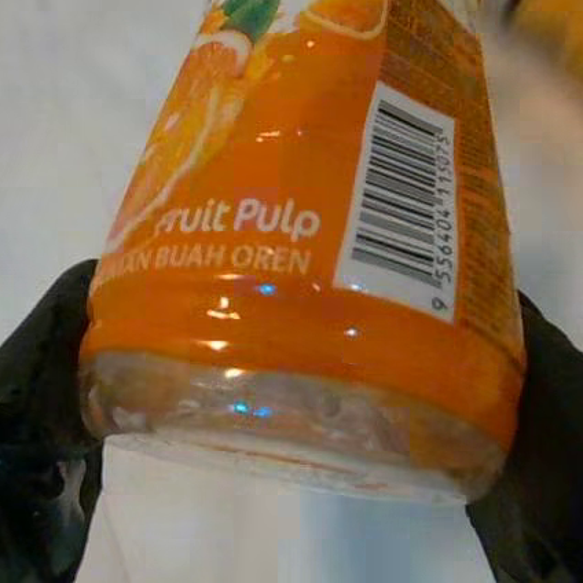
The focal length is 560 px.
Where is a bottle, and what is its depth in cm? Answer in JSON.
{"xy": [305, 321], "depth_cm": 5.7}
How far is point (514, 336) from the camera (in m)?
0.067
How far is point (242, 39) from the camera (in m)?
0.078
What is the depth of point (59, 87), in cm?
41.2
